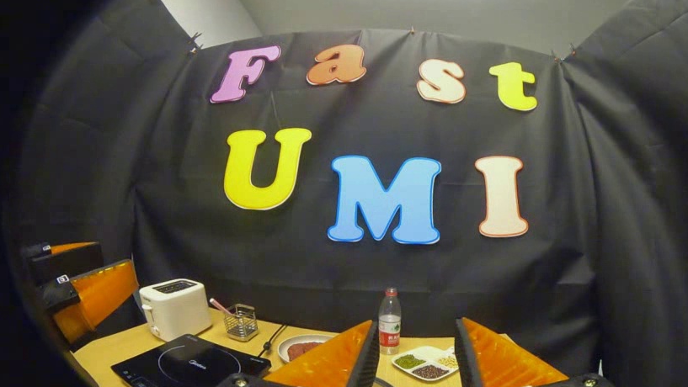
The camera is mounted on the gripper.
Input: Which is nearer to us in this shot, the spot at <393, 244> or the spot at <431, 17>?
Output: spot at <393, 244>
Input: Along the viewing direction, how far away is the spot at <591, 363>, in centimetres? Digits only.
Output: 38.2
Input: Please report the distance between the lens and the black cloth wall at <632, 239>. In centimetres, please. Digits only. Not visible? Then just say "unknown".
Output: 37.2
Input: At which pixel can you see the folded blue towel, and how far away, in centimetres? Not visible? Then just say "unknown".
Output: unknown
